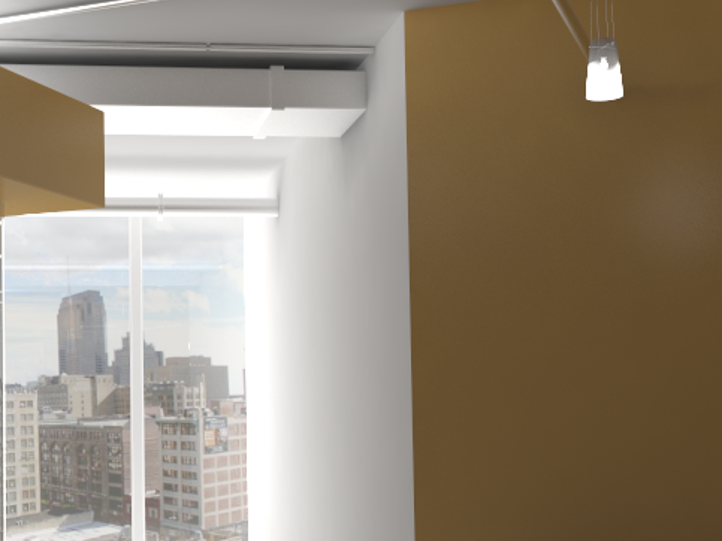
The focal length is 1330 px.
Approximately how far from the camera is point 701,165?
8521 millimetres

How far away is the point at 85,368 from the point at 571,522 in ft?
30.1

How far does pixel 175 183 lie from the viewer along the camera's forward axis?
15.2 m

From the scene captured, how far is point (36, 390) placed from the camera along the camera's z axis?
1619cm

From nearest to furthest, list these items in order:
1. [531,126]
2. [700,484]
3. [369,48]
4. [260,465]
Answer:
1. [700,484]
2. [531,126]
3. [369,48]
4. [260,465]

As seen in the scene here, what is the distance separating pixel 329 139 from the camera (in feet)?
38.4

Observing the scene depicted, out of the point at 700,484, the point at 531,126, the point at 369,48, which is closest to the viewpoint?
the point at 700,484

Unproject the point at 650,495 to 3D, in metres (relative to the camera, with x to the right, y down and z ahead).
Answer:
(1.79, 1.40, 8.39)

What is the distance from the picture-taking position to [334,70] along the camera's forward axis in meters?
10.3

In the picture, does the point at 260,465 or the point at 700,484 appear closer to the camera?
the point at 700,484

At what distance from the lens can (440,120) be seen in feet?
29.7

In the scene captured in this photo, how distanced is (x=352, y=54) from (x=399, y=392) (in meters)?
2.69

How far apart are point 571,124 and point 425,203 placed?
1066mm

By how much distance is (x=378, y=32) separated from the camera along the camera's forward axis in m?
9.67

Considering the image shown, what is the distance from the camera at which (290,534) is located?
44.6 feet

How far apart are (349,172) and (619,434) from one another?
348 centimetres

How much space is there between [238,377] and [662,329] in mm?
9014

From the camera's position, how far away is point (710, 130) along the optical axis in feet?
28.0

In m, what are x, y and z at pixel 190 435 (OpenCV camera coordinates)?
(-2.15, 2.08, 16.54)

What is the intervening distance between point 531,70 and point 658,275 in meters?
1.57

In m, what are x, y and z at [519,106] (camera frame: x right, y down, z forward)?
(1.02, -1.06, 8.90)

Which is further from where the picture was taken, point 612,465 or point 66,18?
point 66,18

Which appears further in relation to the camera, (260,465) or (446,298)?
(260,465)
